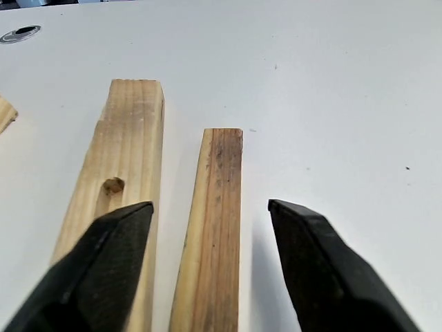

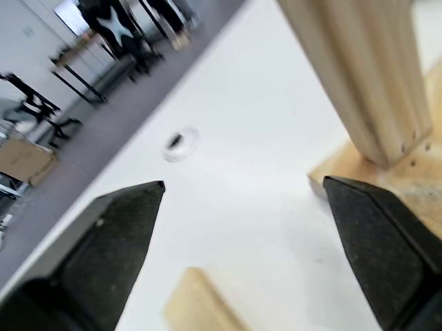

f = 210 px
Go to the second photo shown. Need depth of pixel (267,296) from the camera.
13.8cm

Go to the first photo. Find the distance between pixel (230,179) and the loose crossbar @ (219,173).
0.8cm

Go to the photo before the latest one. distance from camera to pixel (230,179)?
11.7cm

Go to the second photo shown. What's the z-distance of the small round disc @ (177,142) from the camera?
29.4cm

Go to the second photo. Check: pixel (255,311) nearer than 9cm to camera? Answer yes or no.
no

